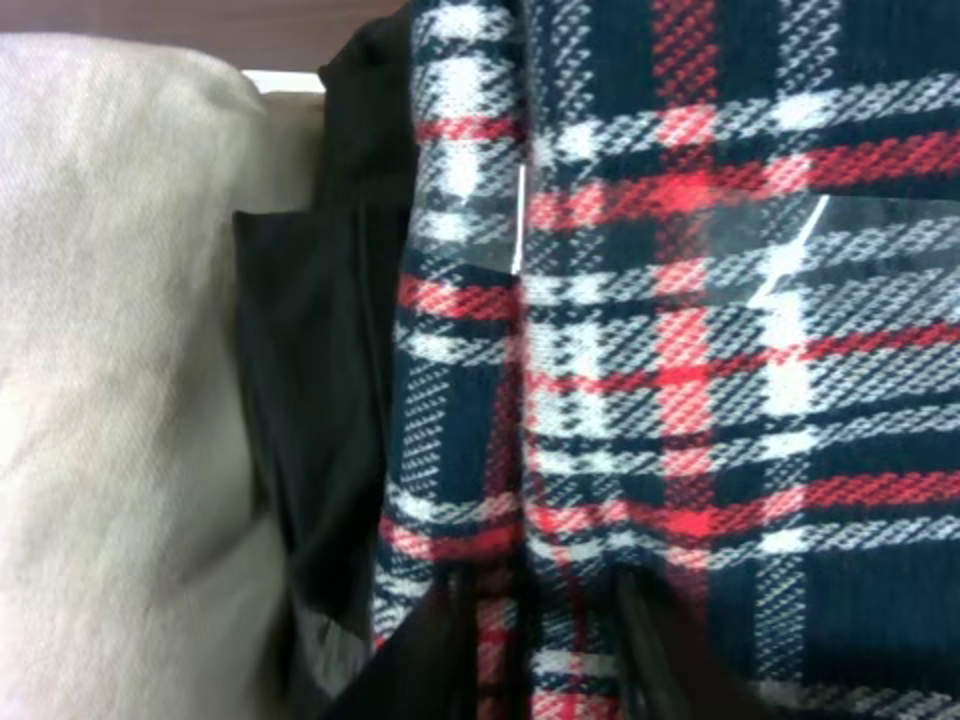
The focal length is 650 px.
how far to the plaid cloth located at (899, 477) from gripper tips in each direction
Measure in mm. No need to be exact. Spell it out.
right by forty millimetres, then up by twenty-six millimetres, then back by eight millimetres
